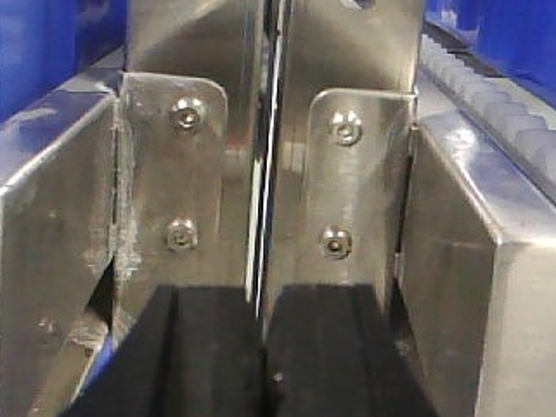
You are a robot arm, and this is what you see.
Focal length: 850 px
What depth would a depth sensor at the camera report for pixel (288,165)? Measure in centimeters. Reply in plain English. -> Around 31.5 centimetres.
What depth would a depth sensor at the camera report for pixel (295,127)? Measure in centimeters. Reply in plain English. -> Around 31.0 centimetres.
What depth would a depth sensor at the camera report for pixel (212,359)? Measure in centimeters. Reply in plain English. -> Around 9.6 centimetres.
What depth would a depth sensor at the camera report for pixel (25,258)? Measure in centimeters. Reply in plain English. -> Around 21.4 centimetres.
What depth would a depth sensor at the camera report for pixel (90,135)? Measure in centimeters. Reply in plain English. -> Around 28.0 centimetres.
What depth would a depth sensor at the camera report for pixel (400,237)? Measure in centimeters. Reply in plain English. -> Around 33.3 centimetres.
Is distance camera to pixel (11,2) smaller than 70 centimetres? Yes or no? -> Yes.
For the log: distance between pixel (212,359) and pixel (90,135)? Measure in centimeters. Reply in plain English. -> It comes to 19.5 centimetres.
